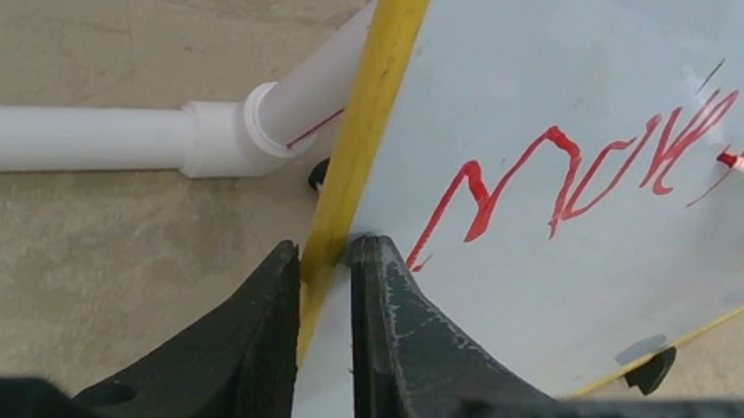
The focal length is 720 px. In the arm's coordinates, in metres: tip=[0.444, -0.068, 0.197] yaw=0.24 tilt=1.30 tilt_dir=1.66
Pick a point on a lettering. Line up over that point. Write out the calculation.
Lettering: pixel (593, 177)
Where the gripper would land: (336, 248)
Gap right in the picture ≈ 0.068 m
Gap up in the picture ≈ 0.027 m
Picture right, in the arm's axes = (cos(yaw), sin(yaw)) = (cos(0.24), sin(0.24)) = (0.971, 0.238)
Picture up, in the arm's axes = (-sin(yaw), cos(yaw)) = (-0.238, 0.971)
Move = gap right × picture right + gap up × picture up = 0.068 × (0.971, 0.238) + 0.027 × (-0.238, 0.971) = (0.060, 0.042) m
Goal = tip + move = (0.444, -0.068) + (0.060, 0.042) = (0.504, -0.026) m
Distance to move = √(0.060² + 0.042²) = 0.073 m
Already lined up (within 0.02 m)? 0.073 ≥ 0.02, so no
